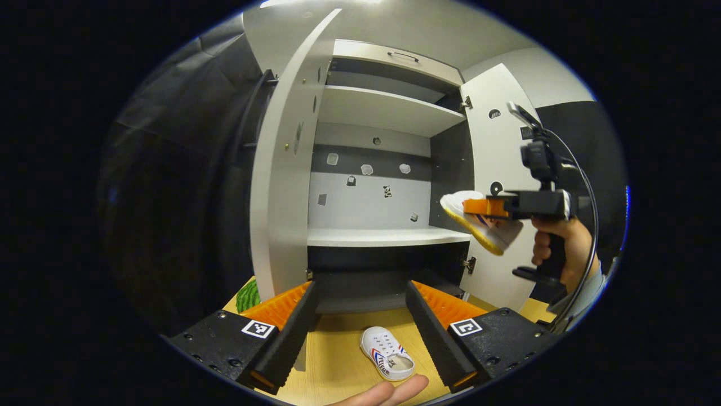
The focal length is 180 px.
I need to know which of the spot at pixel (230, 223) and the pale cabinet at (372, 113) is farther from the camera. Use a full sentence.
Checking the spot at pixel (230, 223) against the pale cabinet at (372, 113), the farther from the camera turns out to be the spot at pixel (230, 223).
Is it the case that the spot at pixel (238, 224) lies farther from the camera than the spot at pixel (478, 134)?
yes
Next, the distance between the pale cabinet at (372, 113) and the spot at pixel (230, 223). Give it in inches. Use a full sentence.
A string stretched from the pale cabinet at (372, 113) to the spot at pixel (230, 223) would measure 32.4 inches.
